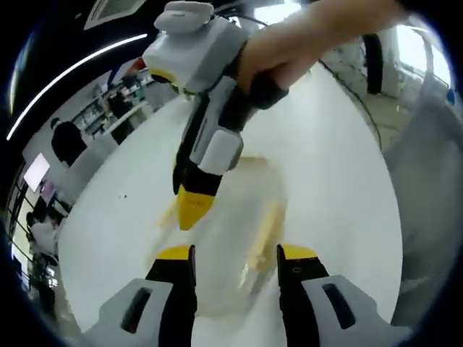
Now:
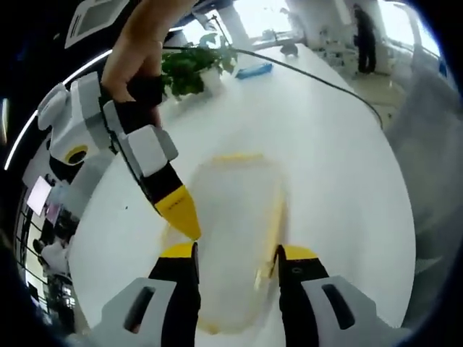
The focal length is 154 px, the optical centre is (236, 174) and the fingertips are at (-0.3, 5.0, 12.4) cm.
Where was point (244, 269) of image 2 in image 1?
[235, 261]
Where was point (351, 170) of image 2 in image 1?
[348, 181]
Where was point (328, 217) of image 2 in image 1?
[322, 221]
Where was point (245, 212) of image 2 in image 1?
[242, 210]
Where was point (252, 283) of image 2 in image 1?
[240, 274]
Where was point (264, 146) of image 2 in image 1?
[268, 150]
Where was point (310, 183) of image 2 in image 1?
[308, 189]
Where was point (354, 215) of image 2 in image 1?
[346, 223]
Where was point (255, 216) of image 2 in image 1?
[251, 214]
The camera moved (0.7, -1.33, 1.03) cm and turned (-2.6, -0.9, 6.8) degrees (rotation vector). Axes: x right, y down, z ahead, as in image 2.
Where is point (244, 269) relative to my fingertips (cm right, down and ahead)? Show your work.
In image 1: (235, 261)
Lens distortion: too large to triangulate
Depth ≈ 15.8 cm
Right of the camera ≈ 1.1 cm
Down from the camera ≈ 11.2 cm
Offset = (right, down, depth) − fingertips = (1.1, 11.2, 15.8) − (-0.3, 5.0, 12.4) = (1.4, 6.2, 3.4) cm
Is that point where the fingertips would close? no
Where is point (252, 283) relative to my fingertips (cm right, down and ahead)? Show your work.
In image 1: (240, 274)
Lens distortion: too large to triangulate
Depth ≈ 14.3 cm
Right of the camera ≈ 1.9 cm
Down from the camera ≈ 12.4 cm
Offset = (right, down, depth) − fingertips = (1.9, 12.4, 14.3) − (-0.3, 5.0, 12.4) = (2.2, 7.4, 1.9) cm
Is that point where the fingertips would close? no
